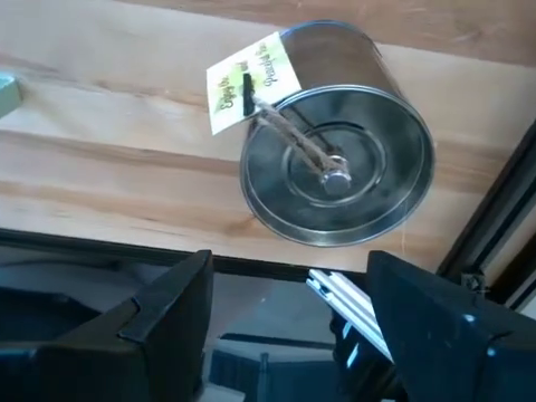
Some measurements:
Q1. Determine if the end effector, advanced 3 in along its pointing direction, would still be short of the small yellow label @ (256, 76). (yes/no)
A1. no

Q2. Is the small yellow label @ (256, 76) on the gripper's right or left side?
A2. Confirmed: left.

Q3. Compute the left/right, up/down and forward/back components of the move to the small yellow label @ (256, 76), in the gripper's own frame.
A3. Move the gripper 0.5 in to the left, 2.0 in up and 2.3 in forward.

